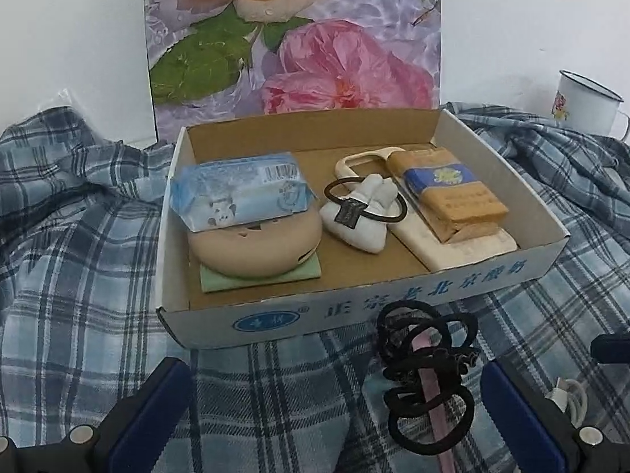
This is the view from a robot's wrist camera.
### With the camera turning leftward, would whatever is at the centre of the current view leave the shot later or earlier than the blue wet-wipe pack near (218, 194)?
earlier

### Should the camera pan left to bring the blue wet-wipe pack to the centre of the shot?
yes

